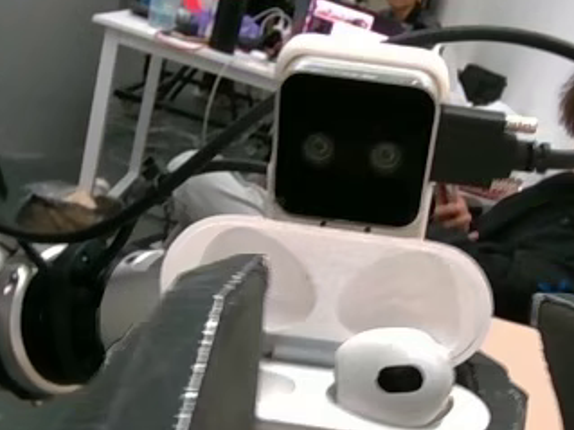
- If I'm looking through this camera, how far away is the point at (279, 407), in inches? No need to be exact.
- About 5 in.
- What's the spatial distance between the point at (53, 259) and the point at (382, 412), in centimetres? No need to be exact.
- About 24 cm.
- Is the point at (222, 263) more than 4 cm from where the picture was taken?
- Yep.
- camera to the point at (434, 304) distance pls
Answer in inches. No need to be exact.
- About 6 in.
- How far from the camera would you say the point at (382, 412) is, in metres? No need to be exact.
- About 0.11 m.
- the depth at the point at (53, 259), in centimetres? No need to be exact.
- About 32 cm.
